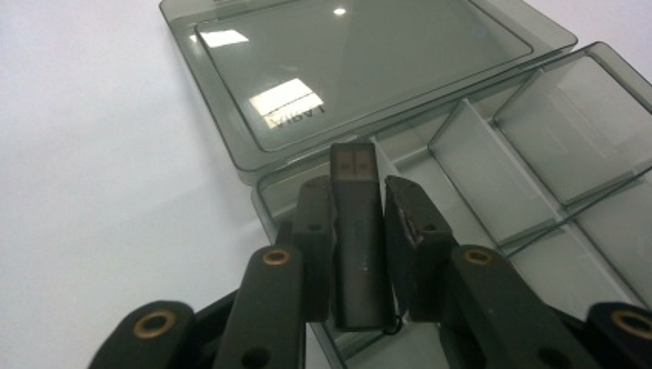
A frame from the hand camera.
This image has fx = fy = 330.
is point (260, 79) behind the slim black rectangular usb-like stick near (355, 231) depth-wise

Yes.

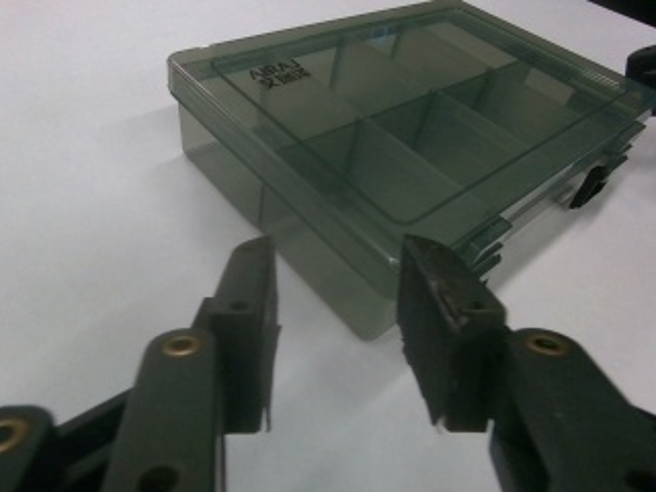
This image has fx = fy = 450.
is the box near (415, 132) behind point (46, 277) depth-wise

Yes.

